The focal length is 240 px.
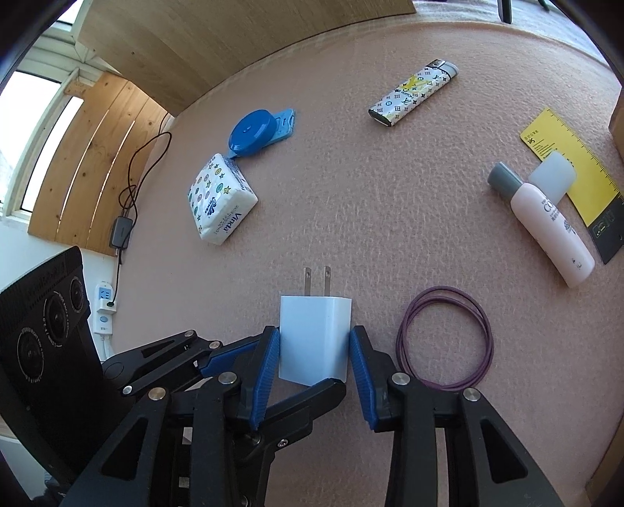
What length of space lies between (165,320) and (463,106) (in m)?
0.348

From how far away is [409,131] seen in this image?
0.415 ft

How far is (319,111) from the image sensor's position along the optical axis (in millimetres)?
170

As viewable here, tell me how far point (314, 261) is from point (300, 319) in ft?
0.140

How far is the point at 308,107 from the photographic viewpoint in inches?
7.02

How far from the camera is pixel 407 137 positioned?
12.7cm

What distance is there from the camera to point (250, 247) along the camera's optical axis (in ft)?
0.592

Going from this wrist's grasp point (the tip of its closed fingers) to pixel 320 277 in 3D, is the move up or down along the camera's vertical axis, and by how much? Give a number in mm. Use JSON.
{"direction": "up", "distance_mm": 33}

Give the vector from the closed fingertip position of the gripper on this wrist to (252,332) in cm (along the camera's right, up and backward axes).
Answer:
(-4.5, -0.7, -3.6)

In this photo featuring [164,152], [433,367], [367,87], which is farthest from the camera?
[164,152]

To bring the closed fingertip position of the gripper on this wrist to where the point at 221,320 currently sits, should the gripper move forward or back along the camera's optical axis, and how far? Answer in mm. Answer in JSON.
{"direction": "forward", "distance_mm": 56}

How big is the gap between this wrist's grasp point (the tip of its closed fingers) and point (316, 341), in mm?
18

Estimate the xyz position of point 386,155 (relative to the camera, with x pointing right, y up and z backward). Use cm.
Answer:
(4.6, 7.2, -13.3)

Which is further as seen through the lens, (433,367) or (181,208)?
(181,208)

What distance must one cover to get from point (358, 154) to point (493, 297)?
0.388 ft

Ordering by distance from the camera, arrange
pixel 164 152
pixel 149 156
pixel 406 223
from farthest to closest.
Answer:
1. pixel 149 156
2. pixel 164 152
3. pixel 406 223

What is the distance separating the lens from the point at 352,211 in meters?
0.140

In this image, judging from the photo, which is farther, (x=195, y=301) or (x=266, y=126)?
(x=195, y=301)

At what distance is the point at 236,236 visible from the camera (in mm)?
192

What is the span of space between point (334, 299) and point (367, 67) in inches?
7.96

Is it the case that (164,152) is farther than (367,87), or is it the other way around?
(164,152)

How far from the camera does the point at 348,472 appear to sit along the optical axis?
0.358ft

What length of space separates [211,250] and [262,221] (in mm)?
65

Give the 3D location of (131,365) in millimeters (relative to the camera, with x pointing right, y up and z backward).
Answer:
(-113, -59, -109)

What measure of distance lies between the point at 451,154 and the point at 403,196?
0.136 ft

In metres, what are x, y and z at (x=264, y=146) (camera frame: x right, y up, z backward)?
(-0.044, 0.111, -0.191)

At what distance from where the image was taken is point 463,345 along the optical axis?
0.096 metres
